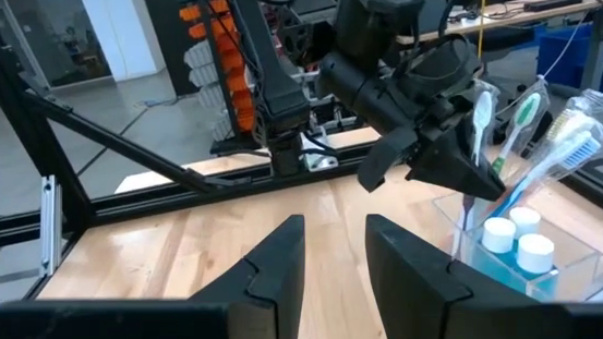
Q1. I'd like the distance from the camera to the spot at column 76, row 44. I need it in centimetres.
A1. 470 centimetres

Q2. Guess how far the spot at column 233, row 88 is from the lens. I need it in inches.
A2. 99 inches

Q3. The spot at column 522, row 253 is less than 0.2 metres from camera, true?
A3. Nope

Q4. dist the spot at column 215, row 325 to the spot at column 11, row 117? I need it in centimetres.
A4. 62 centimetres

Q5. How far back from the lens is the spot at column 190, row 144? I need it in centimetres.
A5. 299 centimetres

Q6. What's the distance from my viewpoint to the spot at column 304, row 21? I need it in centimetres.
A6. 35 centimetres

